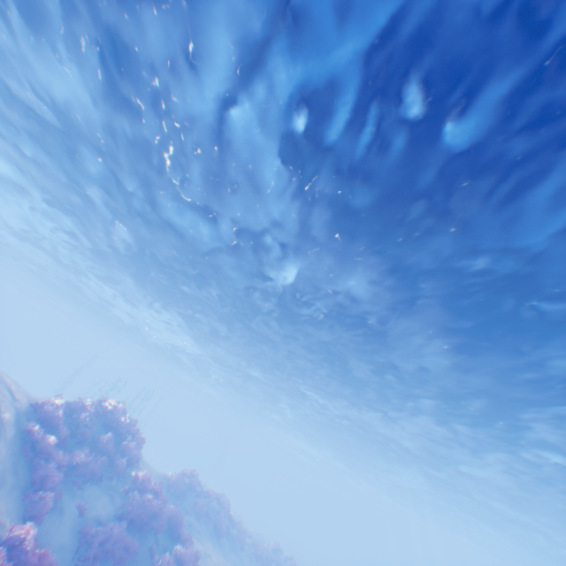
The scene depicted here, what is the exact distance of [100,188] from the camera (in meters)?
15.6

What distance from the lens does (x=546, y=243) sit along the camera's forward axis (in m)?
7.84

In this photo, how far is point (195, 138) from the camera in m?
10.3

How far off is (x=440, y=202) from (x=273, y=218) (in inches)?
237

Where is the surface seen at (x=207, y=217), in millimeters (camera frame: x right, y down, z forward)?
(-3601, -3095, 13477)

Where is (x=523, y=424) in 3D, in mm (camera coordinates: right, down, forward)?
(12806, 7570, 15094)

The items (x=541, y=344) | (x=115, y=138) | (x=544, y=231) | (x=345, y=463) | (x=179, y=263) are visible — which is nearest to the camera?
(x=544, y=231)

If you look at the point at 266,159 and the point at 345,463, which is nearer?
the point at 266,159

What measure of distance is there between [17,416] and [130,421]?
601 centimetres

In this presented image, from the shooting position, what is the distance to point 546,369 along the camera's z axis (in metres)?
11.4

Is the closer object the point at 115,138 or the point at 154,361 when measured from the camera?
the point at 115,138

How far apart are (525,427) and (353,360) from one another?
9.43 m

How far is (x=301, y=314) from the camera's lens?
647 inches

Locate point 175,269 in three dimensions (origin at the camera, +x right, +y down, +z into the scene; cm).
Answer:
(-727, -93, 1914)

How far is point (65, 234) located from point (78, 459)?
1873 centimetres

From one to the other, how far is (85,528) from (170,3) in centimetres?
1658

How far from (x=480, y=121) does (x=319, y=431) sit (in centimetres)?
3770

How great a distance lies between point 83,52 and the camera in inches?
379

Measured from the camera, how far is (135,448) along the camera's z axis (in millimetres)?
14062

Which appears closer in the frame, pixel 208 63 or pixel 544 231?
pixel 544 231

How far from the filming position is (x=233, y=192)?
11500 mm

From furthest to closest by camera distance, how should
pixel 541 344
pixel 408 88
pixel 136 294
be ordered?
pixel 136 294 → pixel 541 344 → pixel 408 88

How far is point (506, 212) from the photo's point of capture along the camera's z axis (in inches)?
303
